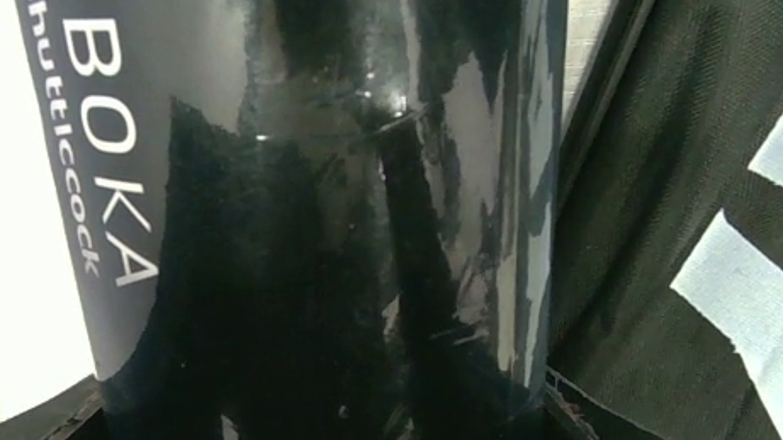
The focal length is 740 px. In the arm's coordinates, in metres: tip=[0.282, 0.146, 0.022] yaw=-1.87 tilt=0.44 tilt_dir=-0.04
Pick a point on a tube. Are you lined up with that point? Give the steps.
Tube: at (294, 16)
Where the gripper would land: (337, 359)
Gap right in the image ≈ 0.007 m, ignoring height (the point only appears left of the landing spot because of the viewpoint)
Gap up in the image ≈ 0.073 m
Image right, in the arm's axes = (cos(yaw), sin(yaw)) = (cos(-1.87), sin(-1.87)) = (-0.295, -0.956)
Image up, in the arm's axes = (-sin(yaw), cos(yaw)) = (0.956, -0.295)
Move = gap right × image right + gap up × image up = 0.007 × (-0.295, -0.956) + 0.073 × (0.956, -0.295) = (0.068, -0.028) m
Target = tip + move = (0.282, 0.146) + (0.068, -0.028) = (0.350, 0.118) m
Distance to move = √(0.068² + (-0.028)²) = 0.074 m
Lined up (within 0.02 m)? 0.074 ≥ 0.02, so no
